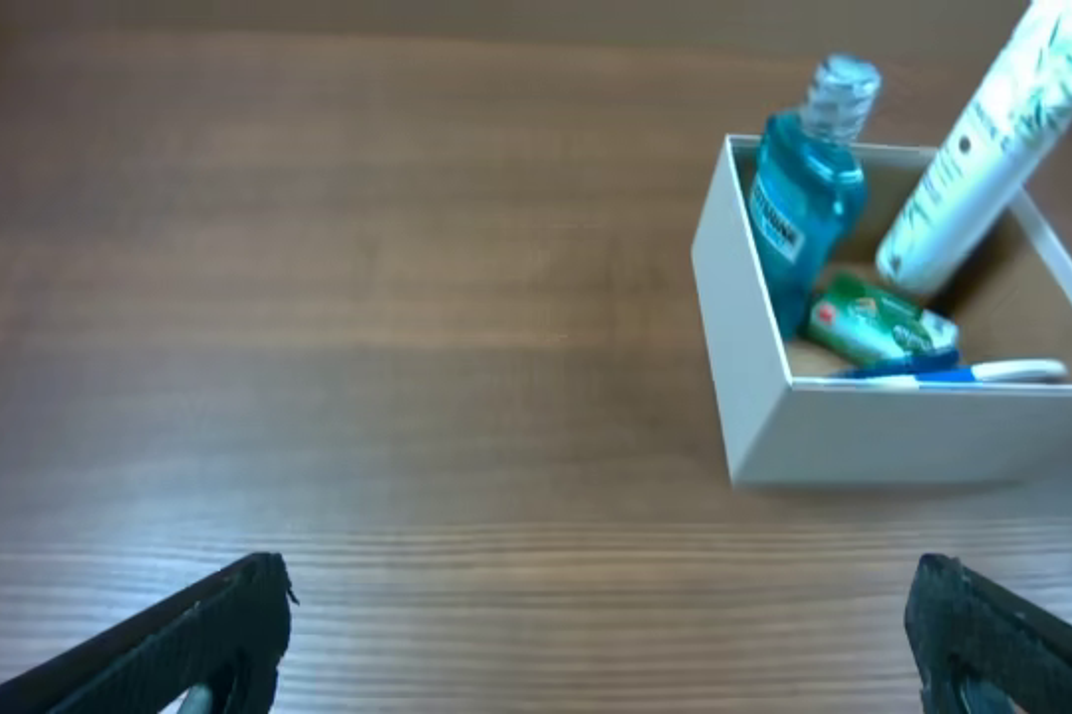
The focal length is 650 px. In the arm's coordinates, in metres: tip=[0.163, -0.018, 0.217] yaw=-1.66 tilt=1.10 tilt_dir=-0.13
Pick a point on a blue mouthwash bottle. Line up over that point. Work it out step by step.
Blue mouthwash bottle: at (806, 199)
Going straight down, the gripper lands: below the picture
Offset right in the picture ≈ 0.118 m
Offset up in the picture ≈ 0.242 m
Picture right, in the arm's axes = (cos(yaw), sin(yaw)) = (cos(-1.66), sin(-1.66)) = (-0.089, -0.996)
Picture up, in the arm's axes = (-sin(yaw), cos(yaw)) = (0.996, -0.089)
Move = offset right * picture right + offset up * picture up = 0.118 * (-0.089, -0.996) + 0.242 * (0.996, -0.089) = (0.231, -0.139) m
New position = tip + move = (0.163, -0.018) + (0.231, -0.139) = (0.394, -0.157) m
Length of the move = sqrt(0.231^2 + (-0.139)^2) = 0.270 m
Lined up before the move (within 0.02 m)? 0.270 >= 0.02, so no
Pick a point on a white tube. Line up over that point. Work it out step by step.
White tube: at (1071, 40)
Going straight down, the gripper lands: below the picture
Offset right in the picture ≈ 0.229 m
Offset up in the picture ≈ 0.281 m
Picture right, in the arm's axes = (cos(yaw), sin(yaw)) = (cos(-1.66), sin(-1.66)) = (-0.089, -0.996)
Picture up, in the arm's axes = (-sin(yaw), cos(yaw)) = (0.996, -0.089)
Move = offset right * picture right + offset up * picture up = 0.229 * (-0.089, -0.996) + 0.281 * (0.996, -0.089) = (0.259, -0.253) m
New position = tip + move = (0.163, -0.018) + (0.259, -0.253) = (0.422, -0.271) m
Length of the move = sqrt(0.259^2 + (-0.253)^2) = 0.362 m
Lined up before the move (within 0.02 m)? 0.362 >= 0.02, so no
